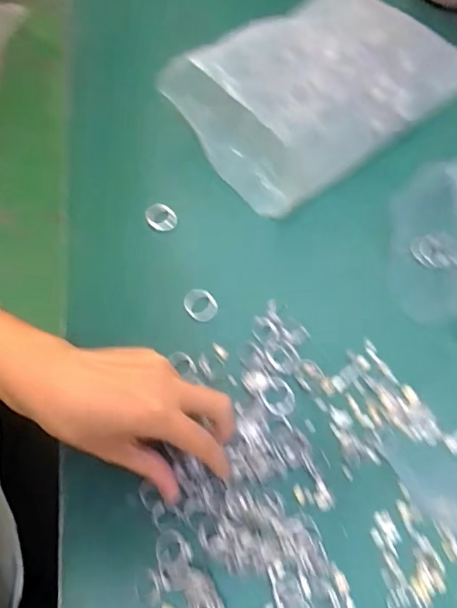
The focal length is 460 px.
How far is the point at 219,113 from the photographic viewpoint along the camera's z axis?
421mm

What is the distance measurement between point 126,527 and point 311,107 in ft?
1.153

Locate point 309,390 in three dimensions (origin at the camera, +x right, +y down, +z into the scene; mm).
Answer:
(60, 64, 346)

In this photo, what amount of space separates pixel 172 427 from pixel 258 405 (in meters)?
0.084

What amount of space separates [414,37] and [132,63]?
302 mm

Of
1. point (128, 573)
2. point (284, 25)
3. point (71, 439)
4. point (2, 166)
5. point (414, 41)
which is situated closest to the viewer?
point (71, 439)

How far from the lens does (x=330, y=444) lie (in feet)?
1.087

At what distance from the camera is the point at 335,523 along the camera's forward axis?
31.4cm

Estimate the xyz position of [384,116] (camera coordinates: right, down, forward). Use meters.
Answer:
(0.146, -0.176, 0.429)

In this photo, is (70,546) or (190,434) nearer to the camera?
(190,434)

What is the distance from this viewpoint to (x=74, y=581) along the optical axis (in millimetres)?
295

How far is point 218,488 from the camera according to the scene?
0.314 m

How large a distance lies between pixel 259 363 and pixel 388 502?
12.9 centimetres

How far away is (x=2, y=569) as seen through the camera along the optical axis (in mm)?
379

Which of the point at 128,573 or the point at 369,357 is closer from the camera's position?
the point at 128,573

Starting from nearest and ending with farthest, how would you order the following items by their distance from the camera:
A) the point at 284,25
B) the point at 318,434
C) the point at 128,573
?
1. the point at 128,573
2. the point at 318,434
3. the point at 284,25

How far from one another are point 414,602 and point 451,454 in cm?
9.8

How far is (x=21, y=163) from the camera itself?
112.9 centimetres

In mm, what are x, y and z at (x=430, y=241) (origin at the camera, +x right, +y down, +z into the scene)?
(170, -53, 388)

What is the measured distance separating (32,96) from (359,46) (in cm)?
119.4

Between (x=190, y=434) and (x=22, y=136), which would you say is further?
(x=22, y=136)

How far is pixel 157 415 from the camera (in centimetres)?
26.6

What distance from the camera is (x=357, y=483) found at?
1.060ft
